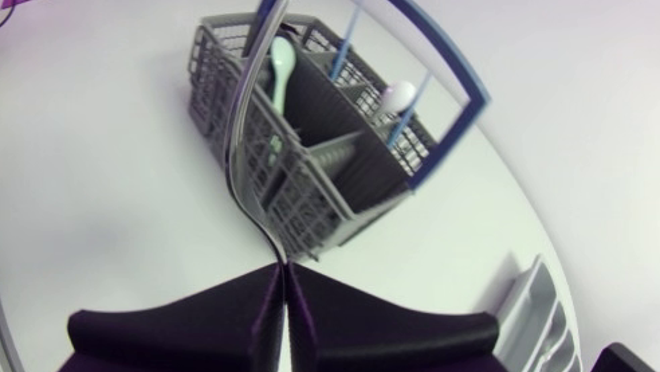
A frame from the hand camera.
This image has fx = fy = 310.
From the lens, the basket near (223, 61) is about 23.2 cm away.
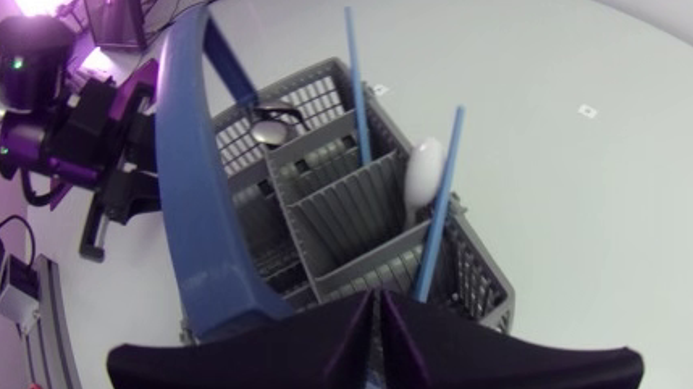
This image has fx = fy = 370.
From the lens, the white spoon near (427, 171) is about 18.6 cm away.
